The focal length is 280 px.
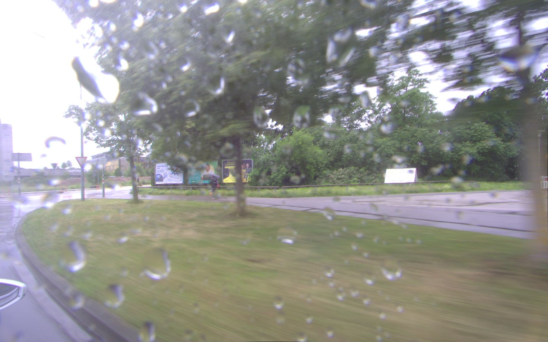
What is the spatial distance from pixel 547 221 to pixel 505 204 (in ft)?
38.7

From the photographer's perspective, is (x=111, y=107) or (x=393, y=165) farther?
(x=393, y=165)

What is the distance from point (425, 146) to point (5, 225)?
1525 inches

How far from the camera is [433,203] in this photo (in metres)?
14.3

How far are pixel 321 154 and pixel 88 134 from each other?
2158cm

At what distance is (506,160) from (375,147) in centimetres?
1645

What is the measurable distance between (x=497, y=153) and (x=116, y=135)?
1673 inches

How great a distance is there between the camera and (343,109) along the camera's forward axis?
7.81 metres

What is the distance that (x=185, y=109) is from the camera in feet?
27.5

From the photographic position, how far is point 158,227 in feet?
27.7

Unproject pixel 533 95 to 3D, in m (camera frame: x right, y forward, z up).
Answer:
(3.99, 4.31, 1.19)

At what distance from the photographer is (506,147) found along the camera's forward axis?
36.0 m

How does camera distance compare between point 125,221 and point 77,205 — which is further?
point 77,205

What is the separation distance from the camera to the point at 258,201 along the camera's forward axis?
55.0 ft

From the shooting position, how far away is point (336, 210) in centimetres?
1250

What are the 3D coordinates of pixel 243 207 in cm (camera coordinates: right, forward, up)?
(-123, 1105, -120)

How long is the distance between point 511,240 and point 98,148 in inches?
743

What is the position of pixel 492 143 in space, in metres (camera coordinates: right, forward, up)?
(26.27, 33.76, 3.77)

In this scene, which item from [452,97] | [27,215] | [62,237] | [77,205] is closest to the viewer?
[452,97]

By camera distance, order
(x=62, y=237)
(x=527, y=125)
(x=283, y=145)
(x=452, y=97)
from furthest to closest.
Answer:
(x=283, y=145), (x=62, y=237), (x=452, y=97), (x=527, y=125)

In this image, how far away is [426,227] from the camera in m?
7.97

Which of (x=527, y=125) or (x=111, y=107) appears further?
(x=111, y=107)

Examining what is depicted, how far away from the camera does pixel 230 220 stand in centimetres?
1011
